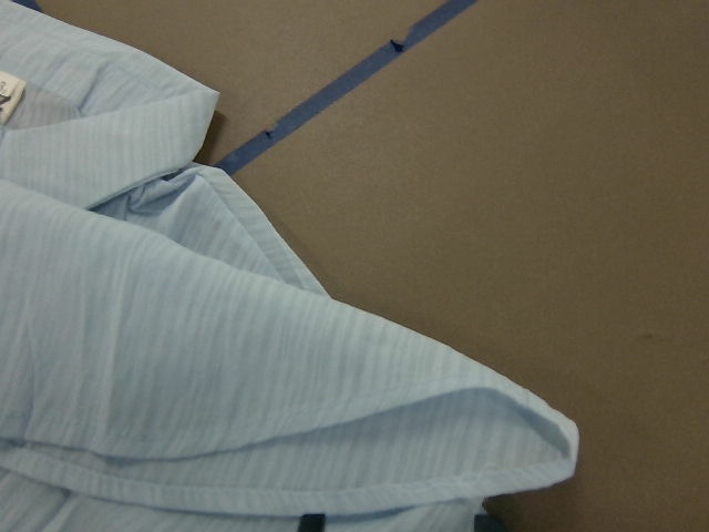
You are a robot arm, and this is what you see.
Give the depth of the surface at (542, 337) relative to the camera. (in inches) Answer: approx. 7.4in
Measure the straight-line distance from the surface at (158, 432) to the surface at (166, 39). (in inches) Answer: approx. 7.7in
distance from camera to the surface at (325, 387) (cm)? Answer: approx. 17.3cm
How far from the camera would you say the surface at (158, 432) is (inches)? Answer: approx. 7.1in
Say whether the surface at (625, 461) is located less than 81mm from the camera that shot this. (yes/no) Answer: no
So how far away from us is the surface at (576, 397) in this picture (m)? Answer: approx. 0.179m
